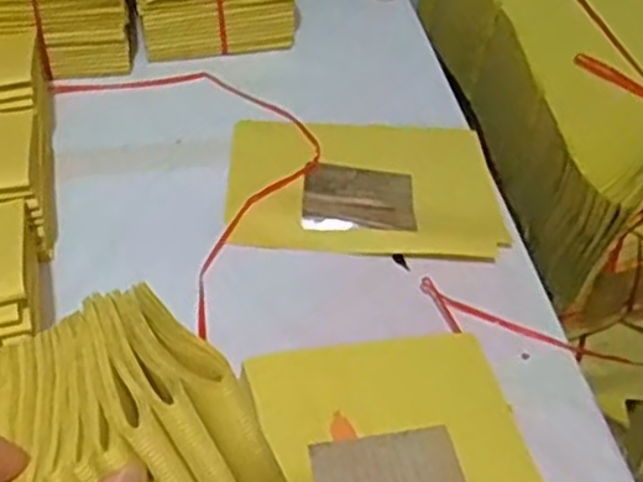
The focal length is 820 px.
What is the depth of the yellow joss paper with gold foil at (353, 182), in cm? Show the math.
Edge pixels: (226, 189), (500, 202)
Physical size ≈ 24.8 cm
Size in the image = √((500 - 226)² + (202 - 189)²) = 274 px
Distance = focal length · physical size / size in the image = 820 · 24.8 / 274 = 74.2 cm
